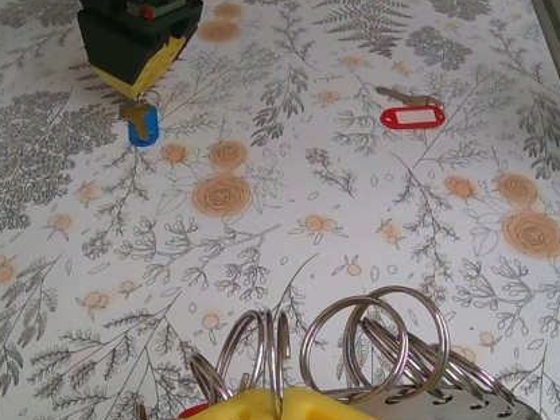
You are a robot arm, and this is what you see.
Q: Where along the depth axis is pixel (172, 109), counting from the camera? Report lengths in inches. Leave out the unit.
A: 16.4
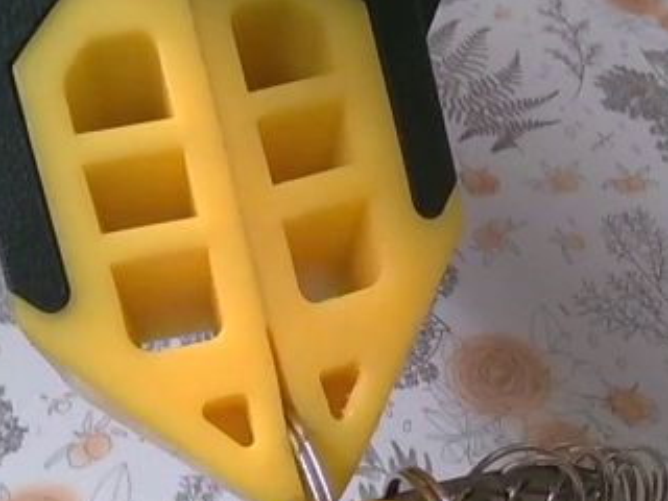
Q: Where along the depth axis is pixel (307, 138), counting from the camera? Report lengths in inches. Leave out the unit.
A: 3.8
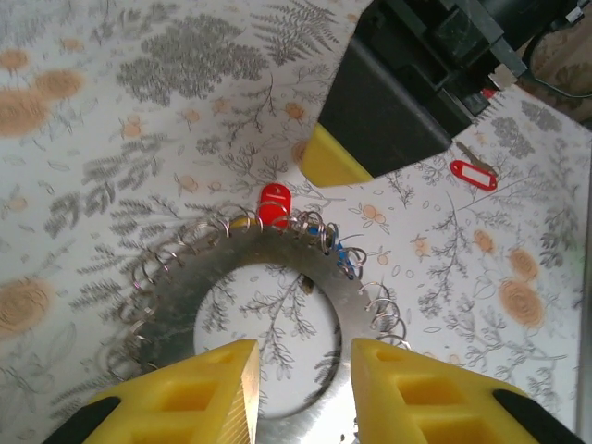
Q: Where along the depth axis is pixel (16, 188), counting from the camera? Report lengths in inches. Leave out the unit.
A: 8.5
